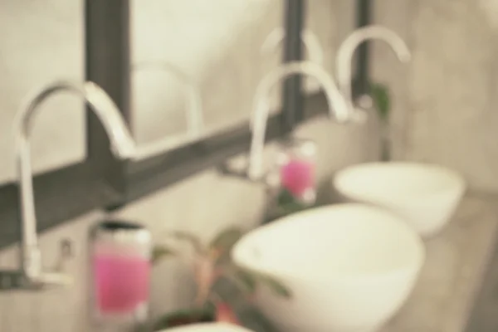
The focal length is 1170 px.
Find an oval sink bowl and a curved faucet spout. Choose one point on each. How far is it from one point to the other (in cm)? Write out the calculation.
Oval sink bowl: pixel (405, 192), depth ≈ 328.5 cm
Curved faucet spout: pixel (24, 161), depth ≈ 181.0 cm
Gap across the image ≈ 79.2 cm
Depth gap = 328.5 - 181.0 = 147.5 cm
Distance = √(gap across the image² + depth gap²) = √(79.2² + 147.5²) = 167.4 cm
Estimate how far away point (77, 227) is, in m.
2.115
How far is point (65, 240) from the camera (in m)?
2.075
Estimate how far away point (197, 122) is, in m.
2.487
